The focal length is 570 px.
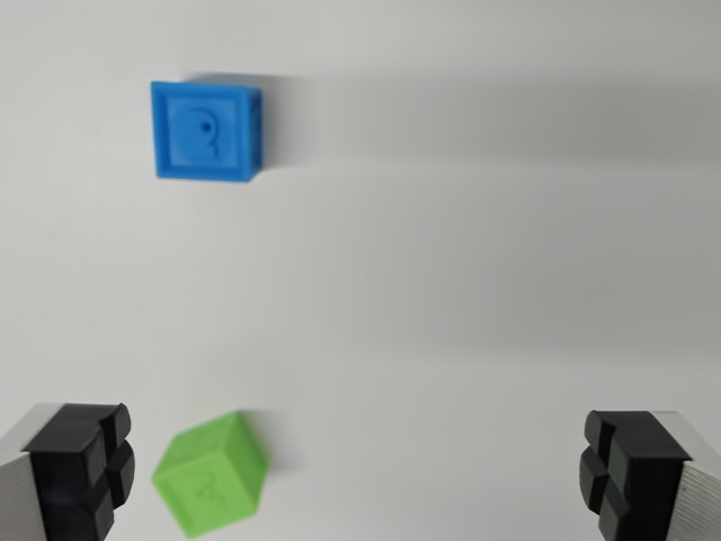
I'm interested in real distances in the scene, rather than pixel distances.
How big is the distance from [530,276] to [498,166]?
0.272ft

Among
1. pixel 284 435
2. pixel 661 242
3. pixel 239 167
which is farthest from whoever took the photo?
pixel 284 435

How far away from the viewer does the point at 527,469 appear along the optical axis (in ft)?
1.483

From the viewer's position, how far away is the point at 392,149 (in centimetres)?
38.3

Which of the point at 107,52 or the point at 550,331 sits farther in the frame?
the point at 550,331

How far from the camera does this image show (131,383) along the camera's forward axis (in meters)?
0.426

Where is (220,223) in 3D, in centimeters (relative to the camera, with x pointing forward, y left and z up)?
(39.4, 10.3, 3.4)

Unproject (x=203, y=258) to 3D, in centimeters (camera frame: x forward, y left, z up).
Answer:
(40.1, 11.6, 1.0)

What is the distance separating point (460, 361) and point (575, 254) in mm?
113

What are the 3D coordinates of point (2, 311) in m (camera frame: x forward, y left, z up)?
(0.409, 0.261, -0.028)

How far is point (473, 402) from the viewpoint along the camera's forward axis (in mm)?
435

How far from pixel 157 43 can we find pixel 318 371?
24.7 centimetres

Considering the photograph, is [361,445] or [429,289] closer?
[429,289]

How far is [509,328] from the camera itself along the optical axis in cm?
41.9

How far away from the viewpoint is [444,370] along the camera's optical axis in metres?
0.427

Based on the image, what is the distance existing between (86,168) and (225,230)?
9.9cm

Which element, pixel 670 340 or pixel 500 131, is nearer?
pixel 500 131

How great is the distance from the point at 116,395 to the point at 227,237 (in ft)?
0.492

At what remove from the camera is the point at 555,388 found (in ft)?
1.420

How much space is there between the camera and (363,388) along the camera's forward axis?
1.412 feet

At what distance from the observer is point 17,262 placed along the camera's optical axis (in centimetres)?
40.0

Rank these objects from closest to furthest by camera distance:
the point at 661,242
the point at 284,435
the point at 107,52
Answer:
the point at 107,52
the point at 661,242
the point at 284,435

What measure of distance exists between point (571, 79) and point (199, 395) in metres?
0.343
